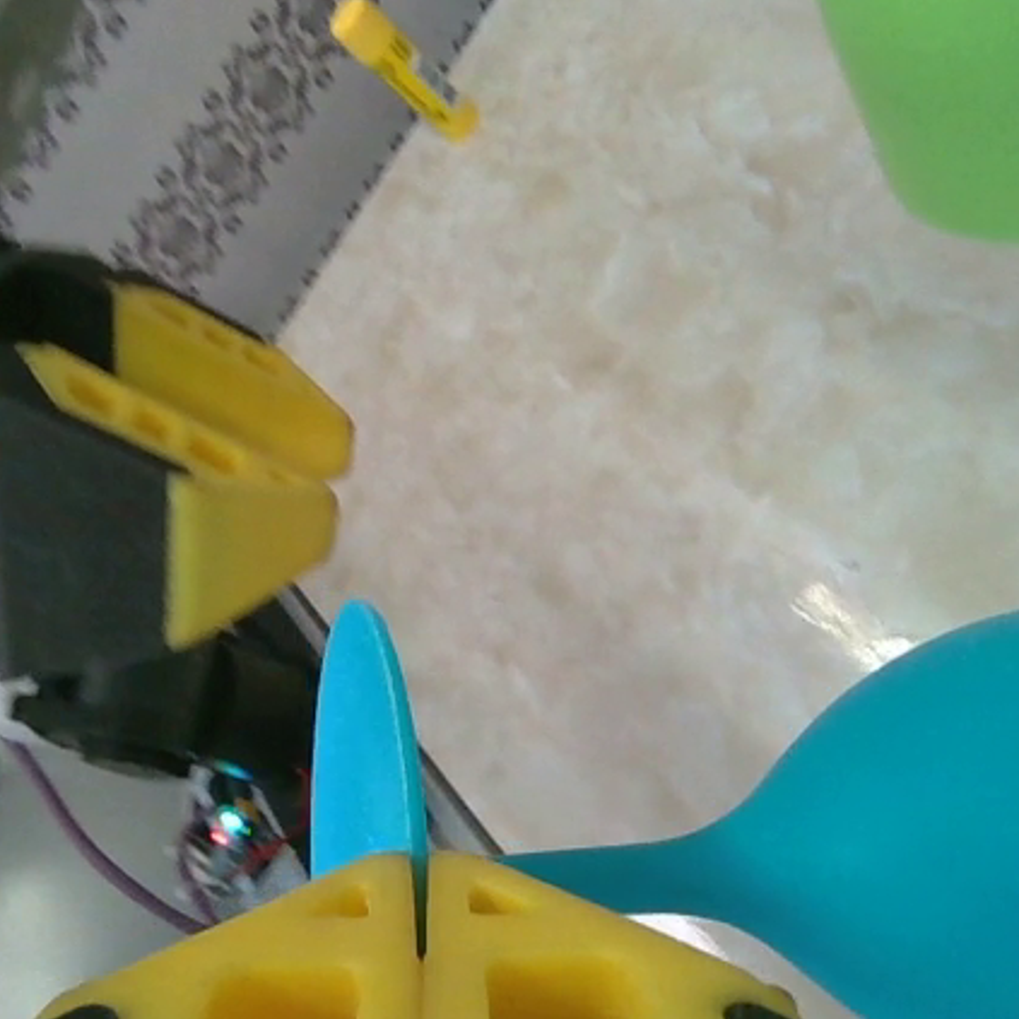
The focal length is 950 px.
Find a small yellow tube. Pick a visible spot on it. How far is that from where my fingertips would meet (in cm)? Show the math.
Where the fingertips would meet: pixel (414, 905), depth ≈ 9.3 cm
Small yellow tube: pixel (367, 32), depth ≈ 53.0 cm
Ahead = object depth - fingertip depth = 53.0 - 9.3 = 43.7 cm
Right of the fingertips ≈ -2.3 cm
Down from the fingertips ≈ -32.5 cm
Distance = √(ahead² + right² + down²) = √(43.7² + (-2.3)² + (-32.5)²) = 54.5 cm
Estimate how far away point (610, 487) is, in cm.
42.3
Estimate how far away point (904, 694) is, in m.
0.138
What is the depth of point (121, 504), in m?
0.163
